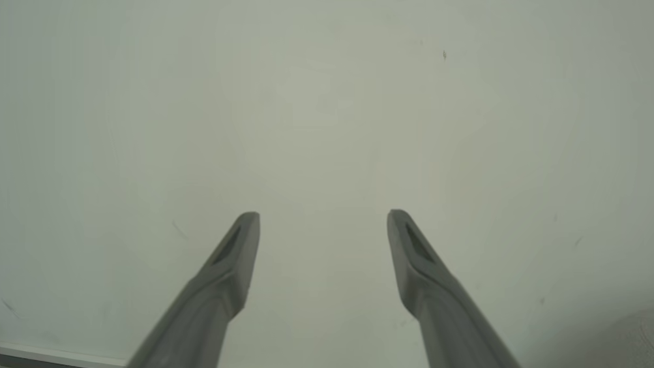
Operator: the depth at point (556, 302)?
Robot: 0.425 m
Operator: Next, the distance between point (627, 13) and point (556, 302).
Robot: 0.358 m
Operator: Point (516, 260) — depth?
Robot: 0.417 m
